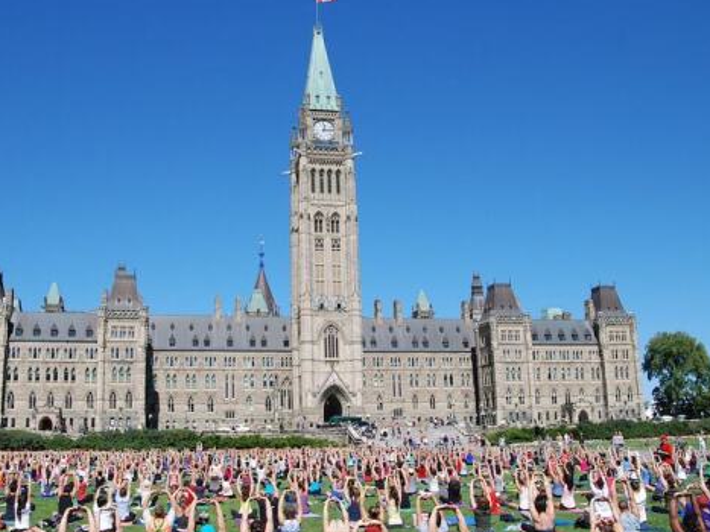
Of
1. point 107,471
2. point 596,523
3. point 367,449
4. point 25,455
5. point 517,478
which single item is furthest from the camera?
point 367,449

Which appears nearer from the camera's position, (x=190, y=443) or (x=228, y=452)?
(x=228, y=452)

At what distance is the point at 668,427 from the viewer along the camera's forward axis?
7653 cm

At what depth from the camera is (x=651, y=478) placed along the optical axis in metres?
33.5

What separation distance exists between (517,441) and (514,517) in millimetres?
50389

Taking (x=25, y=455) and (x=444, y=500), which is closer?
(x=444, y=500)

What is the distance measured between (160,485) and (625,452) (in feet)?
78.5

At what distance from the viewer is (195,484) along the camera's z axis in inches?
1343

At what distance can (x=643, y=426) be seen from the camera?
76804mm

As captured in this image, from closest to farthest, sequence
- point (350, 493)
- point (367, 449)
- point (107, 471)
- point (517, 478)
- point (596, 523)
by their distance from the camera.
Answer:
point (596, 523), point (350, 493), point (517, 478), point (107, 471), point (367, 449)

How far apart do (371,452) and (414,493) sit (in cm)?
2362

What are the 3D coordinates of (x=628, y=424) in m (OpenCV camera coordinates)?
(23.82, 13.87, 76.55)

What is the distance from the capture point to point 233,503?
32.5 metres

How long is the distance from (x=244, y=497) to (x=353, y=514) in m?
2.90

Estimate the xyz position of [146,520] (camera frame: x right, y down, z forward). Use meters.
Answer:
(-4.33, 5.30, 17.75)

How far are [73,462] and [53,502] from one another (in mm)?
11532

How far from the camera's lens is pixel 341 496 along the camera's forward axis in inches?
1056

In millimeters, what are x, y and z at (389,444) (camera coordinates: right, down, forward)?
(3106, 16007, 77532)

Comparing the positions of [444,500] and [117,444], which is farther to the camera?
[117,444]

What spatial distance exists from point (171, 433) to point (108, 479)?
39281 millimetres

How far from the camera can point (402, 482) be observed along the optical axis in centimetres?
3130

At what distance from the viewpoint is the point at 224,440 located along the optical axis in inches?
2758

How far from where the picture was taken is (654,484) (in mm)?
32327
